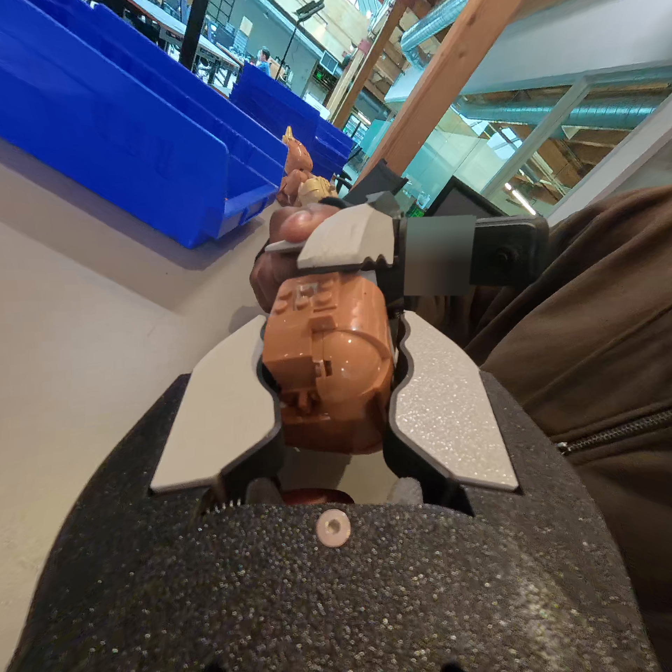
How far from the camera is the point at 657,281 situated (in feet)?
0.79

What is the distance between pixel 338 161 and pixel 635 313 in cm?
83.2

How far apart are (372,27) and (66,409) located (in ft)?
23.62

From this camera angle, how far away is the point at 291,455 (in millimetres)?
181

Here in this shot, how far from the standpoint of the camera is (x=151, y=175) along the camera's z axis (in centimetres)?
23.0

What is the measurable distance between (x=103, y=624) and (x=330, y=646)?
0.105ft

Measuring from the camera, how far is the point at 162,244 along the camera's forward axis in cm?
25.3

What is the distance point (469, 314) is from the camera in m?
0.40

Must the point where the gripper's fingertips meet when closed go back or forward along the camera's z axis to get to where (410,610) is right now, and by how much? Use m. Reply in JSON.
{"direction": "back", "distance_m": 0.103}

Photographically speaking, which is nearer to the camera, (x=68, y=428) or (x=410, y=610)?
(x=410, y=610)

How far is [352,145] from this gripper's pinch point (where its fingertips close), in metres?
0.95

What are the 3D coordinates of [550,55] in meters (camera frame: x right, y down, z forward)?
(2.081, -2.731, 2.741)

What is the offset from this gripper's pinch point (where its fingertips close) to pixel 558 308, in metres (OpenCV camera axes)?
(0.232, -0.019, 0.149)

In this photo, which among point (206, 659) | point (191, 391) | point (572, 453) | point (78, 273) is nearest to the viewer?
point (206, 659)

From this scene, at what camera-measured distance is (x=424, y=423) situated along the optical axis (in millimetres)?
74

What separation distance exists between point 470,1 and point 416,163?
3328 mm

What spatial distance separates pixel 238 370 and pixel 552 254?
1.275 feet

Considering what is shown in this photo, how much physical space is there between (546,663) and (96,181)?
35.5 centimetres

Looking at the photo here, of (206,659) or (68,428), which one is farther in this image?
(68,428)

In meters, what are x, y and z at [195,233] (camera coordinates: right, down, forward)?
(-0.128, -0.093, 0.257)

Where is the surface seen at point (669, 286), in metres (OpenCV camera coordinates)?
(0.273, -0.040, 0.231)

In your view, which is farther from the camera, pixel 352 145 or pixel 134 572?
pixel 352 145

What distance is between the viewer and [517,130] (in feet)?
12.98

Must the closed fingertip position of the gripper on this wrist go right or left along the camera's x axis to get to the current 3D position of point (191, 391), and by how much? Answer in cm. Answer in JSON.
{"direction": "left", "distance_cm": 4.2}

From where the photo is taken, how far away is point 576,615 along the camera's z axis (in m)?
0.04

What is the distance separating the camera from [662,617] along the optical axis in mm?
152

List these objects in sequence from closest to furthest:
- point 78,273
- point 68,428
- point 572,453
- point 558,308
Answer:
point 68,428
point 78,273
point 572,453
point 558,308
